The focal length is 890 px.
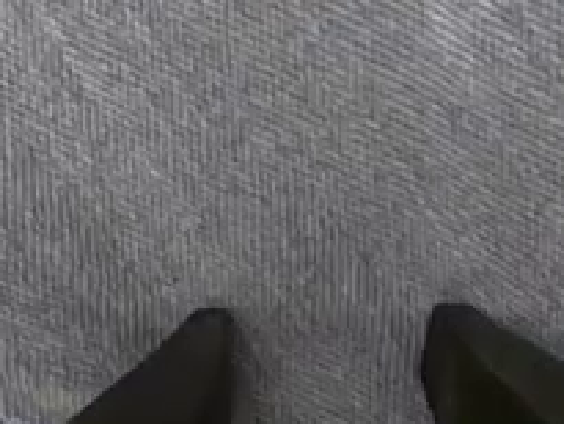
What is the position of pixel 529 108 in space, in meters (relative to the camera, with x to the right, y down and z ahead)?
(0.028, -0.012, 0.102)

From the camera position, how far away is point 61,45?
0.105 metres

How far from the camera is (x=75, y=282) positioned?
0.107 m

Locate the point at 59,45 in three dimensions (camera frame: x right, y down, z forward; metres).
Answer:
(-0.026, -0.020, 0.105)

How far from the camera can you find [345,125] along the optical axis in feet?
0.341

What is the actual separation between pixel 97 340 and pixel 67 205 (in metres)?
0.017

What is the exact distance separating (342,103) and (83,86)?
0.100ft

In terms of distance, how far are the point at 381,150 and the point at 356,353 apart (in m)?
0.025

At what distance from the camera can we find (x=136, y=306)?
108 mm

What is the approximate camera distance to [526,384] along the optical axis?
8.4cm

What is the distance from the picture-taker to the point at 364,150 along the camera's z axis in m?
0.104

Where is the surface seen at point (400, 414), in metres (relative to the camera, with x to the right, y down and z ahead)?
(0.014, 0.024, 0.108)

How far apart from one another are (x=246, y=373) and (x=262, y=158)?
0.086 ft

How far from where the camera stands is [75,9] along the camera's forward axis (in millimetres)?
104

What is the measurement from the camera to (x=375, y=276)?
0.349 ft

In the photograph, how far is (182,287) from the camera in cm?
10.8

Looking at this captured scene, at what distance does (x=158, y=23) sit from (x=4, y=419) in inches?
2.07
